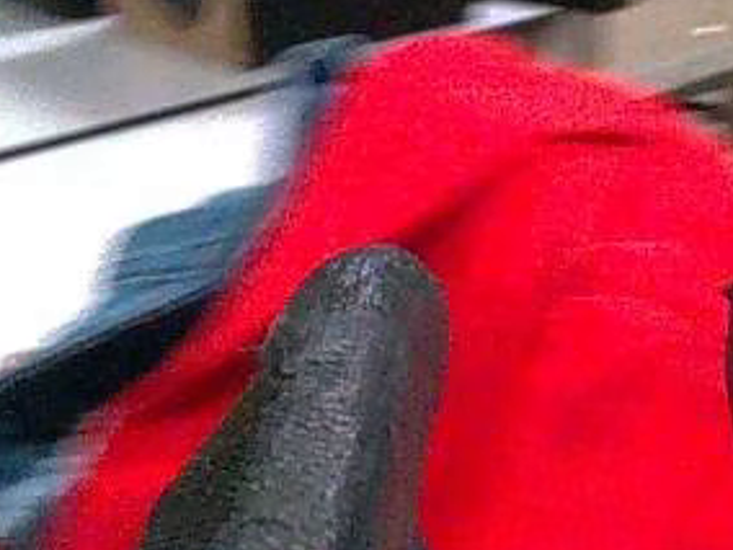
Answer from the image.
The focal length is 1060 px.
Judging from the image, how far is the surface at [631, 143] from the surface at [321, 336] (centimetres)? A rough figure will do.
I get 18 cm.
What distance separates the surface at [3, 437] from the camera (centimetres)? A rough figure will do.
Approximately 23 cm.
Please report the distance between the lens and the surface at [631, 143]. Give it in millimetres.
Looks like 239 mm.
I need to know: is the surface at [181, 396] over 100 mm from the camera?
yes
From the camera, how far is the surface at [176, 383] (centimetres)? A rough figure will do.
The depth is 21 cm.
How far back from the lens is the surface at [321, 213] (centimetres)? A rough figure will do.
Looks like 22 cm.
